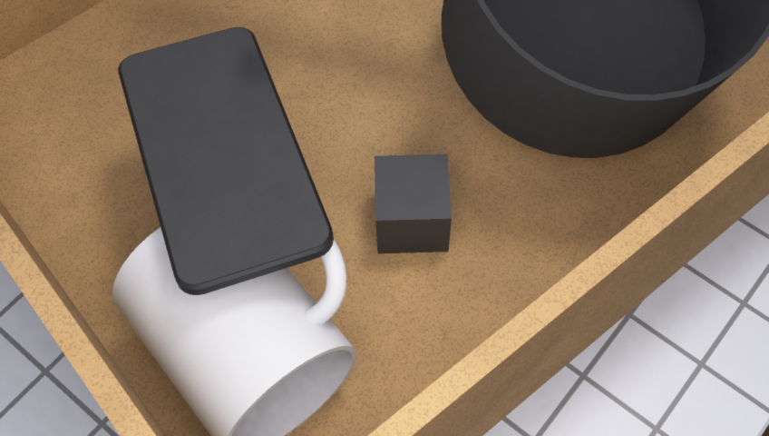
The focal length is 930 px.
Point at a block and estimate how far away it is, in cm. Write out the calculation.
Pixel: (413, 203)
Endpoints: (411, 155), (414, 252)
Span in pixels = √((414 - 411)² + (252 - 155)²) = 97 px
Real span ≈ 5.6 cm
Depth = focal length · real span / span in pixels = 930 · 5.6 / 97 = 53.7 cm
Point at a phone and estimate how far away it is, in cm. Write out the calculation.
Pixel: (222, 162)
Endpoints: (148, 179), (295, 138)
Span in pixels = √((295 - 148)² + (179 - 138)²) = 153 px
Real span ≈ 7.5 cm
Depth = focal length · real span / span in pixels = 930 · 7.5 / 153 = 45.6 cm
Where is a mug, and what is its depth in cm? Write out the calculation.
Pixel: (240, 341)
Endpoints: (132, 327), (349, 342)
Span in pixels = √((349 - 132)² + (342 - 327)²) = 218 px
Real span ≈ 11.1 cm
Depth = focal length · real span / span in pixels = 930 · 11.1 / 218 = 47.4 cm
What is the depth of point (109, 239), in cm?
55.5
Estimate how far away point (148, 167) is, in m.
0.463
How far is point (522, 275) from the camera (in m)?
0.538
